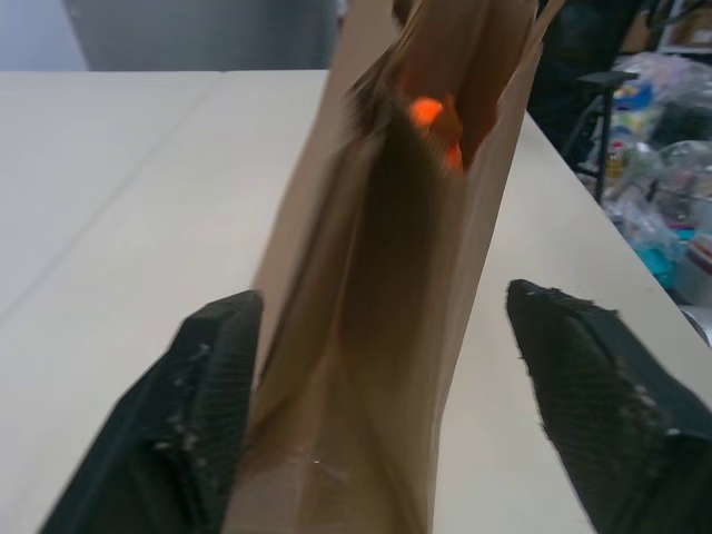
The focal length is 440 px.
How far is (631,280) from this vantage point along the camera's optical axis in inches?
11.04

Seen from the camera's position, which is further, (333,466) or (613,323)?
(333,466)

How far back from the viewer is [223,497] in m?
0.068

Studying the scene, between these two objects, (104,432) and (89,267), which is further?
(89,267)

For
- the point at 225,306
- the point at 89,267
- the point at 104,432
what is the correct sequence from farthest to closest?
the point at 89,267
the point at 225,306
the point at 104,432

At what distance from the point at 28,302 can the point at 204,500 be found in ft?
0.861

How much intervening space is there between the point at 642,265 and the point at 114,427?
1.065 feet

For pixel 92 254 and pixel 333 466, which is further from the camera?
pixel 92 254

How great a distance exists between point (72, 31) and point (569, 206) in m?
0.948

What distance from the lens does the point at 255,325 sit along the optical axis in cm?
9.4

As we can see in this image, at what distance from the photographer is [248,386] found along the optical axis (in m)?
0.083

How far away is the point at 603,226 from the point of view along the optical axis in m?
0.327

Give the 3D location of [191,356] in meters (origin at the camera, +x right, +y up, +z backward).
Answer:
(-0.025, -0.014, -0.068)

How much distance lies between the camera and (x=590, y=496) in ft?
0.235

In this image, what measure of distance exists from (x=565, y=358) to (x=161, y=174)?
37.9cm

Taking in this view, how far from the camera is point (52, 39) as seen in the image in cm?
78.9

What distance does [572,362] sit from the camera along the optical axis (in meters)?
0.075

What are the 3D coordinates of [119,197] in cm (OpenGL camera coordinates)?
(-19.1, 5.8, -35.1)

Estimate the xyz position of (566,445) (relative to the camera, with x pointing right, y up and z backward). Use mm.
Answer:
(37, -31, -77)

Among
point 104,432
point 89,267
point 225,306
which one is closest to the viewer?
point 104,432

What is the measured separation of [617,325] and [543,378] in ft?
0.059

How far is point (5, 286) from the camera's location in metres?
0.270
